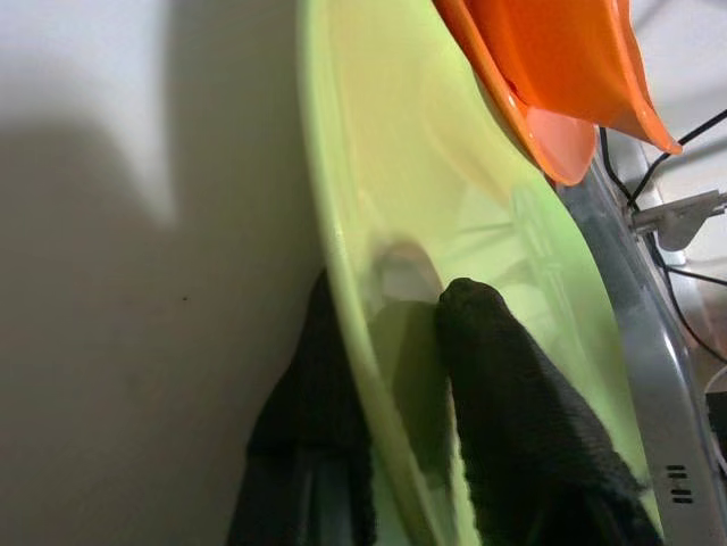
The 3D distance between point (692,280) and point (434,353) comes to 28.8 inches.
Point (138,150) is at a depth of 3.1 inches.
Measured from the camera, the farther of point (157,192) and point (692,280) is point (692,280).
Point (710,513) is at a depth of 21.1 inches.
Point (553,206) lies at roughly 8.9 inches from the camera.
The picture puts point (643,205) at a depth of 21.4 inches.
